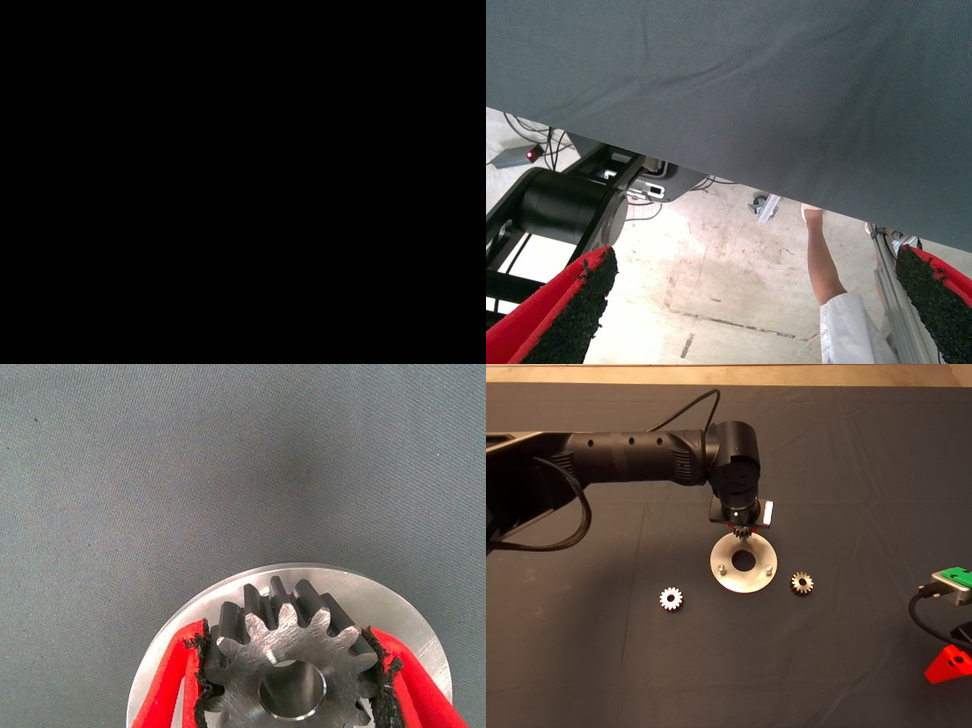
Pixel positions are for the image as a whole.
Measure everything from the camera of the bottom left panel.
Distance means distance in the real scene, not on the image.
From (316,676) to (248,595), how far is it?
2.7 centimetres

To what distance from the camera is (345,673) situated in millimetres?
79

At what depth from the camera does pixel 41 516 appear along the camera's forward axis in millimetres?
123

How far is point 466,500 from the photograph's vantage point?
0.428ft

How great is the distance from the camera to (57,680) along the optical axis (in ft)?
0.444

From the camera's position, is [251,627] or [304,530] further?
[304,530]

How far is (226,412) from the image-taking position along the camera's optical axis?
0.119 meters

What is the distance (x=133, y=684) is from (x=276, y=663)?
0.264 ft

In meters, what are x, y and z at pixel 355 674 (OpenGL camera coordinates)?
(0.026, -0.030, -0.079)

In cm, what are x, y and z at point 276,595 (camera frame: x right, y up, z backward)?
(0.9, -1.3, -8.9)

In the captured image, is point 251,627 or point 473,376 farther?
point 473,376

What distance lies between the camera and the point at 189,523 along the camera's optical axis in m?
0.126

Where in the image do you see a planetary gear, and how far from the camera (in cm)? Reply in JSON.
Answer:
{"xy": [288, 678], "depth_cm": 8.2}

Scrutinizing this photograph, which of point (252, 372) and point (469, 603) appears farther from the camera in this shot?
point (469, 603)

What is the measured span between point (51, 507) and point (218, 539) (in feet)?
0.194

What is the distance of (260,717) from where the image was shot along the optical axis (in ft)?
0.263

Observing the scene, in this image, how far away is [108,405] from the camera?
11.6 cm

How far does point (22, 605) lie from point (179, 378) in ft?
0.326
